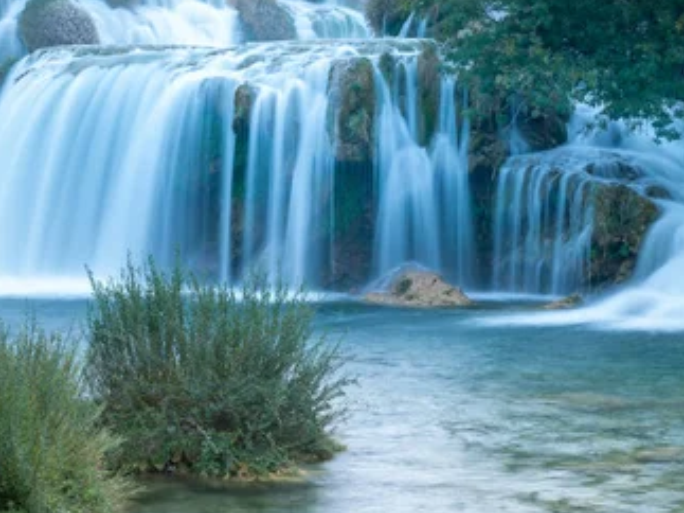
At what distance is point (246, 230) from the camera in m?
22.4

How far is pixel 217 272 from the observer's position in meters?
22.4

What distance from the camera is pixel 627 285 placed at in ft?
65.4

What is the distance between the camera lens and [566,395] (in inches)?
521

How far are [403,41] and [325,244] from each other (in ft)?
14.6

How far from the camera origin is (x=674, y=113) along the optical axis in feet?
68.3

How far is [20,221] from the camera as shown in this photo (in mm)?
24258

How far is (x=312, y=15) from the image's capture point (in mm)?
31220

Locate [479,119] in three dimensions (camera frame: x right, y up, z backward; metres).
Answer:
(1.98, 1.97, -22.31)

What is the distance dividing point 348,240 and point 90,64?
6.22 m

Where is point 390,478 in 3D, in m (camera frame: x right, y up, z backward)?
(0.32, -1.46, -10.23)

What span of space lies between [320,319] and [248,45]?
8.54 metres

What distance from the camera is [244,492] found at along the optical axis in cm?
977

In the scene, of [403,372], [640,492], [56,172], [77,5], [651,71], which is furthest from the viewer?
[77,5]

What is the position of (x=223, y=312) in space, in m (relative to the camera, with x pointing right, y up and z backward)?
(-0.80, -0.38, -10.51)

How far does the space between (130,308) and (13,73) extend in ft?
54.9

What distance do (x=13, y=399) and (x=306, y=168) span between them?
1454 centimetres

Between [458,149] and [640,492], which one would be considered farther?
[458,149]

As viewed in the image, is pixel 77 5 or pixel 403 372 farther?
pixel 77 5

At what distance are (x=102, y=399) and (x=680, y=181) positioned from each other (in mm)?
13217

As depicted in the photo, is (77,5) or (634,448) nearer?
(634,448)

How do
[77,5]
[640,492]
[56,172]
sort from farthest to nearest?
[77,5] > [56,172] > [640,492]

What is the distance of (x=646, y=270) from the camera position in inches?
784
